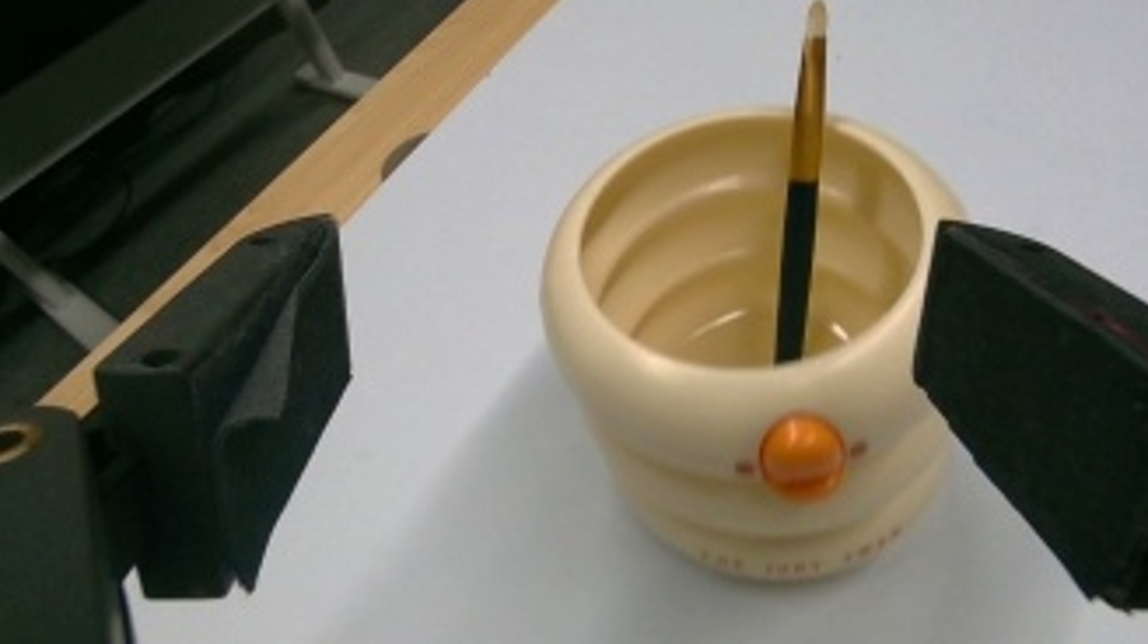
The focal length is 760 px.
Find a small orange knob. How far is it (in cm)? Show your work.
Location: (803, 453)
Edge pixels: (761, 456), (848, 456)
Apparent size = 848 - 761 = 87 px
Real size: about 1.7 cm
Distance = focal length * real size / apparent size = 760 * 1.7 / 87 = 14.9 cm
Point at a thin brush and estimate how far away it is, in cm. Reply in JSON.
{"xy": [806, 173], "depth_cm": 18.7}
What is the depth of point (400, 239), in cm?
35.2
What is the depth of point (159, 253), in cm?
157.7
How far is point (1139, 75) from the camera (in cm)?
30.6
